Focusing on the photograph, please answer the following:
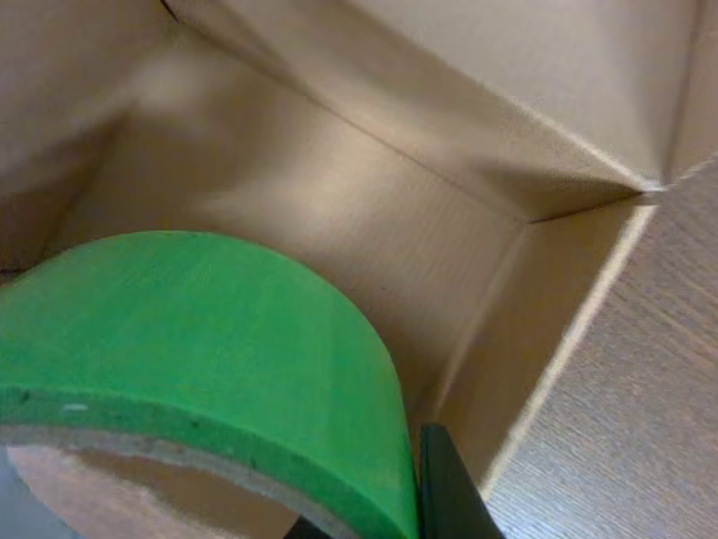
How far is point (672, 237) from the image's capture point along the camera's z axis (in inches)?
8.91

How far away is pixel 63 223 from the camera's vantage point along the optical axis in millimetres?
232

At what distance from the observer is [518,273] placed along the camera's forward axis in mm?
219

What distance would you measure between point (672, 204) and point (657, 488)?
0.463ft

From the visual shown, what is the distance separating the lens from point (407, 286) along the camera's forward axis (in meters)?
0.23

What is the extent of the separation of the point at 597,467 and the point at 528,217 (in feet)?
0.42

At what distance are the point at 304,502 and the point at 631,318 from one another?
0.717 ft

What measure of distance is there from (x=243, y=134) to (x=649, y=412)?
23.8 centimetres

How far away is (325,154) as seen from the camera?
0.23 m

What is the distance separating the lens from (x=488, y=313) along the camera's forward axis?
0.23 m

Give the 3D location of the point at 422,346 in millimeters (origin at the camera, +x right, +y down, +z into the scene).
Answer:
(31, 37, 230)

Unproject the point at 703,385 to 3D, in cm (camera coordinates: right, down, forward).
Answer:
(17.2, 5.8, 22.7)

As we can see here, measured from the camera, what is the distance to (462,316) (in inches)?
9.03

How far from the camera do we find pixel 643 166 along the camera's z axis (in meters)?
0.14

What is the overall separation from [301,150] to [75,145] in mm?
95

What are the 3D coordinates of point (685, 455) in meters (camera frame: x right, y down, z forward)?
(0.163, 0.093, 0.227)

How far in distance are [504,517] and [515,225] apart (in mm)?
142

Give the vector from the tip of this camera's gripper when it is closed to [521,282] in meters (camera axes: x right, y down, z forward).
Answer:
(0.065, -0.029, 0.116)

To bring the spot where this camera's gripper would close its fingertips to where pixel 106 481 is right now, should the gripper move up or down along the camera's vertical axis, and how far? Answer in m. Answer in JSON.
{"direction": "down", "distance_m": 0.063}

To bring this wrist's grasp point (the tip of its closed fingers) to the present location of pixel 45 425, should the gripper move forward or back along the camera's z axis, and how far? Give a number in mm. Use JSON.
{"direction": "back", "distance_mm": 39}

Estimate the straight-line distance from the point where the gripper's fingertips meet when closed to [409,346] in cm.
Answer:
13.6

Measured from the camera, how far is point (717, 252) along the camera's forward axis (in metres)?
0.23
